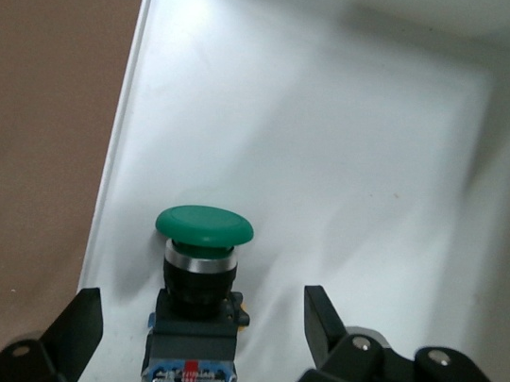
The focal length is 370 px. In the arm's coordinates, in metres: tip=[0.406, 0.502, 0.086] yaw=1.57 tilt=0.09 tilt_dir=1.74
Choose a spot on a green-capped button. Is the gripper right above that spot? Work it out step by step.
Green-capped button: at (203, 261)
Where the gripper would land: (201, 271)
Offset right in the picture ≈ 0.001 m
Offset up in the picture ≈ 0.005 m
Picture right, in the arm's axes = (cos(yaw), sin(yaw)) = (cos(1.57), sin(1.57)) = (0.001, 1.000)
Picture up, in the arm's axes = (-sin(yaw), cos(yaw)) = (-1.000, 0.001)
Move = offset right × picture right + offset up × picture up = 0.001 × (0.001, 1.000) + 0.005 × (-1.000, 0.001) = (-0.005, 0.001) m
Goal = tip + move = (0.406, 0.502) + (-0.005, 0.001) = (0.401, 0.503) m
Distance to move = √((-0.005)² + 0.001²) = 0.005 m
Lined up (within 0.02 m)? 0.005 < 0.02, so yes
